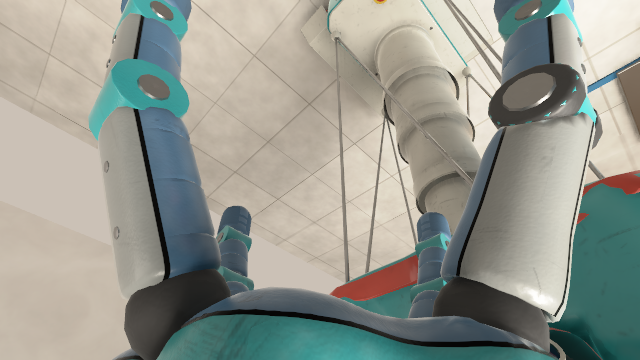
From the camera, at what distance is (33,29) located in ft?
3.80

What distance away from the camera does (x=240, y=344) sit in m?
0.03

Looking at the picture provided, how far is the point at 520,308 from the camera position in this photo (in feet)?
0.14

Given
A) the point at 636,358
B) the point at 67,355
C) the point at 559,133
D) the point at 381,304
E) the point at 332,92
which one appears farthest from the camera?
the point at 67,355

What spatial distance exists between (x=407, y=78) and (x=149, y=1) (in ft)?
2.21

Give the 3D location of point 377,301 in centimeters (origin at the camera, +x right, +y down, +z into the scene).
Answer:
(7.0, 14.9, 36.6)

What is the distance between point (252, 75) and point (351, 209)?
95.7 cm

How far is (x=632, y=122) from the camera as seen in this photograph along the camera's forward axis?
51.23 inches

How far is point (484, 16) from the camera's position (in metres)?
1.04

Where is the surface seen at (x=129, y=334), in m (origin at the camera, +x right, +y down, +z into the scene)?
(-0.028, 0.023, 0.044)

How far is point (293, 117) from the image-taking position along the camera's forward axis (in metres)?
1.37

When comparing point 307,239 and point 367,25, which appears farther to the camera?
point 307,239

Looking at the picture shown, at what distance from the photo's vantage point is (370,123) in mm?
1375

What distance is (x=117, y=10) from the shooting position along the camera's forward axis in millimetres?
1094

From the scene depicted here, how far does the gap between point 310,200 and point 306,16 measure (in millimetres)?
993

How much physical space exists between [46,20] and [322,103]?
109.4cm

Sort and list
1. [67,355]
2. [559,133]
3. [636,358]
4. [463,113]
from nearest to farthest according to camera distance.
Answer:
[559,133] → [636,358] → [463,113] → [67,355]

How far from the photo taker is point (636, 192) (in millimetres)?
224

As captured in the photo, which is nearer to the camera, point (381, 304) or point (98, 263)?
point (381, 304)

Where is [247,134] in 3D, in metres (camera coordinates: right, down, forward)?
(-0.353, -0.221, 1.456)

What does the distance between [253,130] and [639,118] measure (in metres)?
1.68

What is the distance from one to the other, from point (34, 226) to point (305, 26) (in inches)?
88.37

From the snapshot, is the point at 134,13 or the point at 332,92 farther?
the point at 332,92
